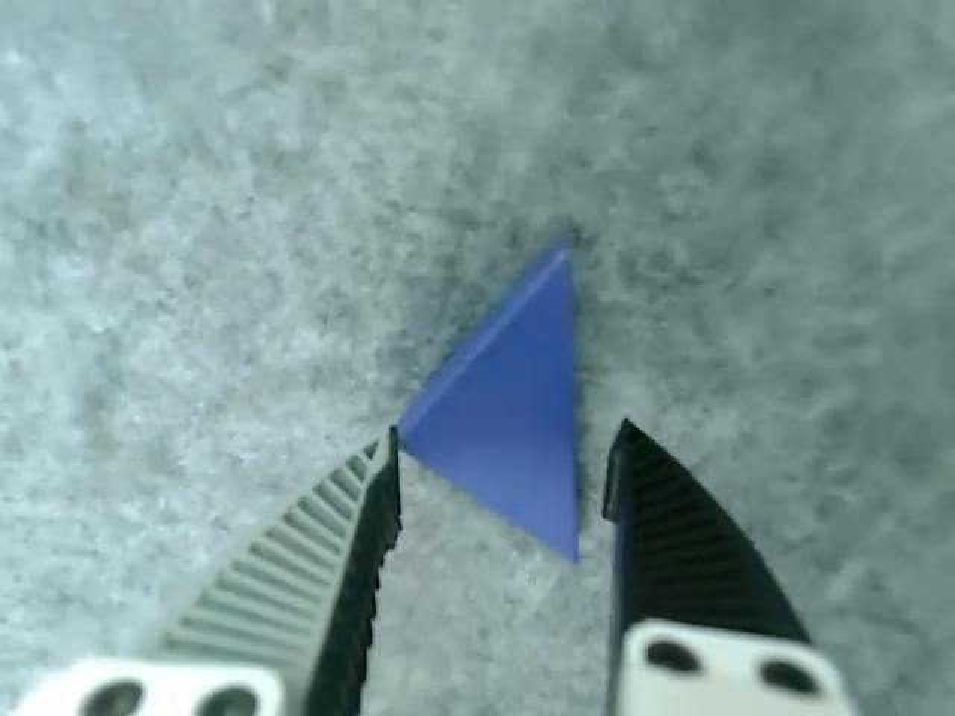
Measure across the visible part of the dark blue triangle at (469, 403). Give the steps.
Actual size: about 3.0 cm
Edges: (410, 404), (574, 402)
Apparent size = sqrt((574 - 410)^2 + (404 - 402)^2) = 164 px
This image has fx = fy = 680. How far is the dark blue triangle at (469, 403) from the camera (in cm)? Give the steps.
Depth = focal length * actual size / apparent size = 680 * 3.0 / 164 = 12.4 cm
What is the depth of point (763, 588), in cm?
8.6
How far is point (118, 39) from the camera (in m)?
0.103
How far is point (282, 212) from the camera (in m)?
0.114
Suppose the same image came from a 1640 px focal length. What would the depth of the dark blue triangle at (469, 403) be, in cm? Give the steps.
Depth = focal length * actual size / apparent size = 1640 * 3.0 / 164 = 30.0 cm
